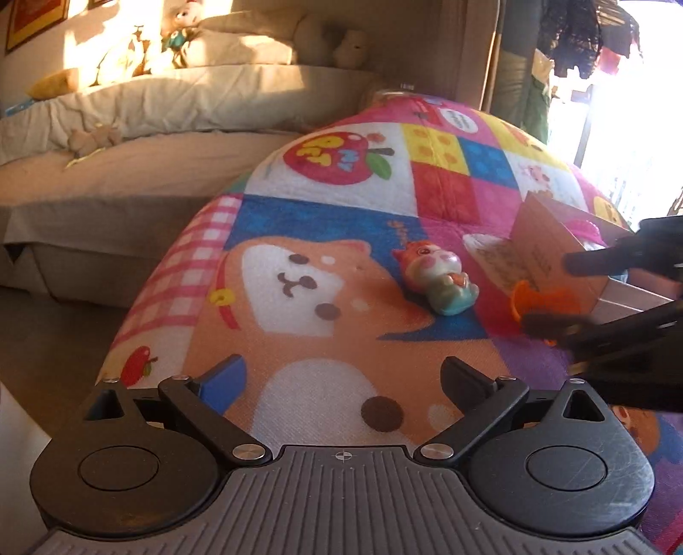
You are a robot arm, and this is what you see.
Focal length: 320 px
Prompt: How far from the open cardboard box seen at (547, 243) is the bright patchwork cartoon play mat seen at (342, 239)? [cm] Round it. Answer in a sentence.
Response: Going straight from the bright patchwork cartoon play mat seen at (342, 239) to the open cardboard box seen at (547, 243) covers 20cm.

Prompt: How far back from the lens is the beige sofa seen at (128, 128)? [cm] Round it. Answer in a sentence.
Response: As far as I can tell, the beige sofa seen at (128, 128) is 99cm from the camera.

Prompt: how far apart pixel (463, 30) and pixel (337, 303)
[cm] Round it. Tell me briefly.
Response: Measured point to point, pixel (463, 30) and pixel (337, 303) are 100cm apart.

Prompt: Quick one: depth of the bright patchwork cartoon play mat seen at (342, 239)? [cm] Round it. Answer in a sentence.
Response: As far as I can tell, the bright patchwork cartoon play mat seen at (342, 239) is 29cm from the camera.

